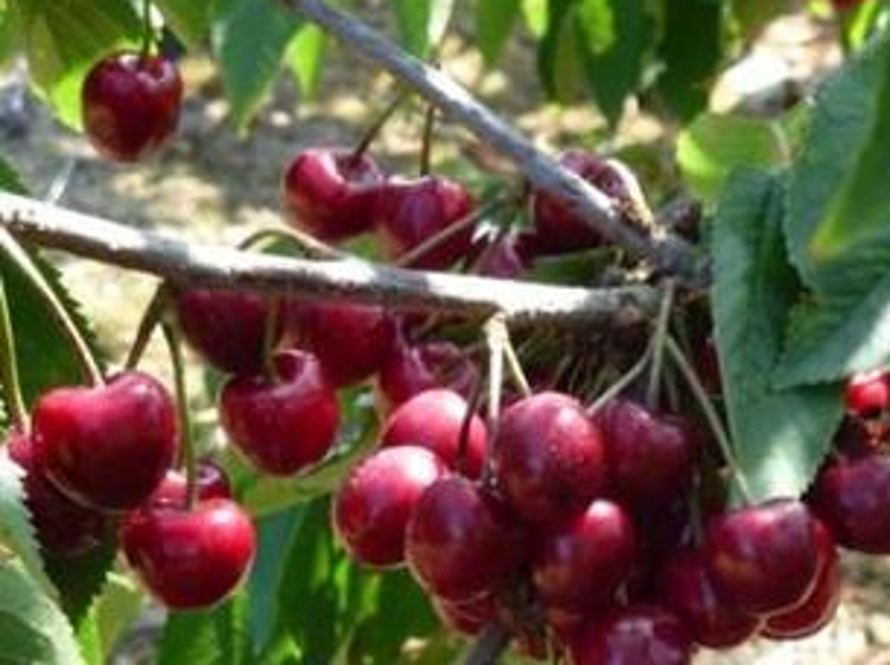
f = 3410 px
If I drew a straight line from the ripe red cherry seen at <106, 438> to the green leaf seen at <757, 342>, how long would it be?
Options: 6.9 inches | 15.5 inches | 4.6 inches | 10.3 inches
4.6 inches

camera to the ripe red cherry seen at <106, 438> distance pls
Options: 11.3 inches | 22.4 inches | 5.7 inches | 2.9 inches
22.4 inches

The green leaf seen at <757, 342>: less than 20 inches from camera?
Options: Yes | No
No

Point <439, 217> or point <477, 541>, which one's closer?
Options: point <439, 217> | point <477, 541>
point <477, 541>

